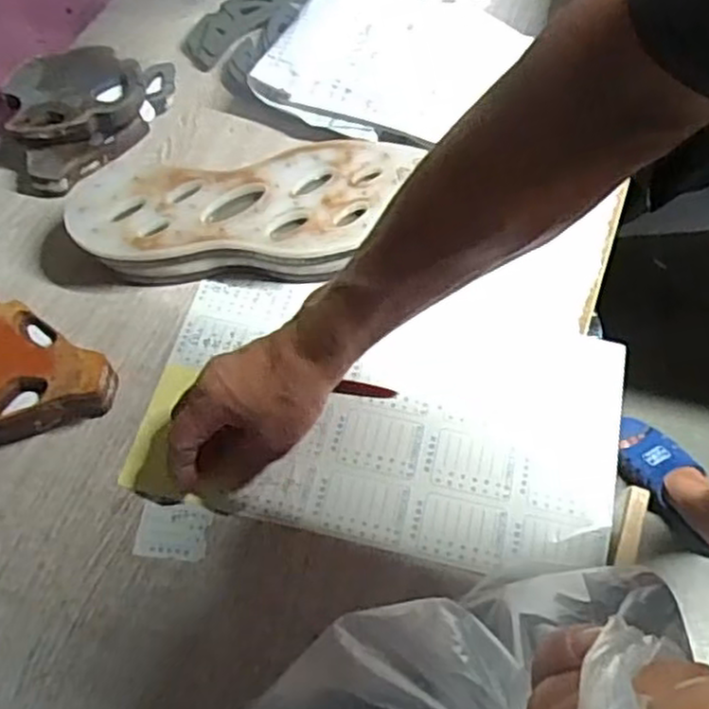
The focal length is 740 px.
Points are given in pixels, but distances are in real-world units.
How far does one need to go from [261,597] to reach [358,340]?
192mm

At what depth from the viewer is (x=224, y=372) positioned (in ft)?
1.569

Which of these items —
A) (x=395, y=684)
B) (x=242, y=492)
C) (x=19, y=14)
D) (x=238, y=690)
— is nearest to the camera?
(x=395, y=684)

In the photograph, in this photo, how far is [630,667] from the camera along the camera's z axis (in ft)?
0.521

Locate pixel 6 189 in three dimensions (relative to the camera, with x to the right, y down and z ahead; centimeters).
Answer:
(-32.2, -15.3, 68.2)

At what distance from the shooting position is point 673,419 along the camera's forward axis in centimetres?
133.5

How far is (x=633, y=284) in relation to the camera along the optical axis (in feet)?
5.334

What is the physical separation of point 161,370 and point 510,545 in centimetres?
29.4

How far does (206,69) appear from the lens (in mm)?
745

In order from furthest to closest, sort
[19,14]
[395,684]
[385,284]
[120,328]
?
1. [19,14]
2. [120,328]
3. [385,284]
4. [395,684]

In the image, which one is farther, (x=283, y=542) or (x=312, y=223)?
(x=312, y=223)

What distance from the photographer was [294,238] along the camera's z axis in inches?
22.98

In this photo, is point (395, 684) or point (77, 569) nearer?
point (395, 684)

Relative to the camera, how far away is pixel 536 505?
53.1 cm

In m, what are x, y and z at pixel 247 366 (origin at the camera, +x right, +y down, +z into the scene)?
(-0.068, 0.008, 0.475)

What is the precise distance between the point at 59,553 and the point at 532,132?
16.38 inches

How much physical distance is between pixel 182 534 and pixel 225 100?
0.426 meters

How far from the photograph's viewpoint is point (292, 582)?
511mm

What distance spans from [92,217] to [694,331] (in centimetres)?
141.9

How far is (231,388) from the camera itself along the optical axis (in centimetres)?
47.6

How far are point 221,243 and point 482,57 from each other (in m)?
0.351

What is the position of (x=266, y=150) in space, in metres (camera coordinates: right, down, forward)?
(-0.084, -0.195, 0.697)

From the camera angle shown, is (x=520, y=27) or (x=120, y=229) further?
(x=520, y=27)
